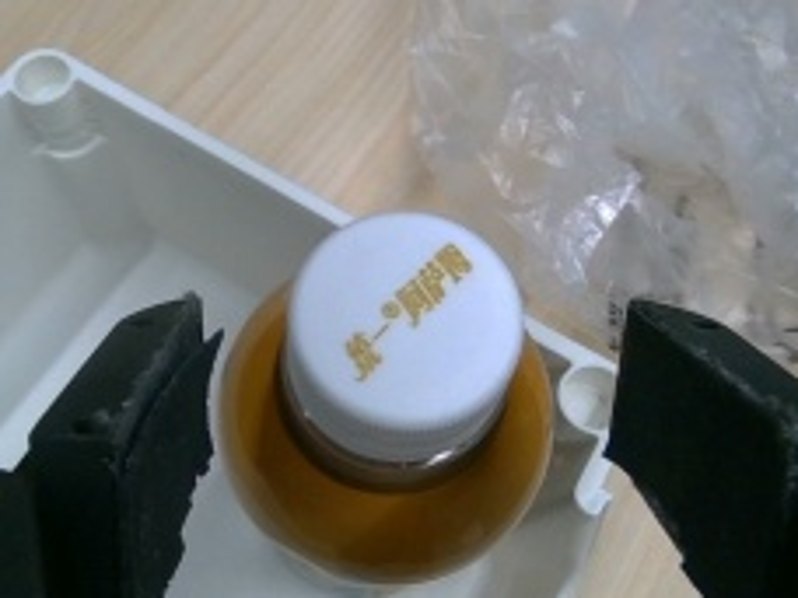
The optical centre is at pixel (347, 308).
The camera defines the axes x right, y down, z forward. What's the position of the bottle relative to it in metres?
(0.005, 0.011, 0.090)
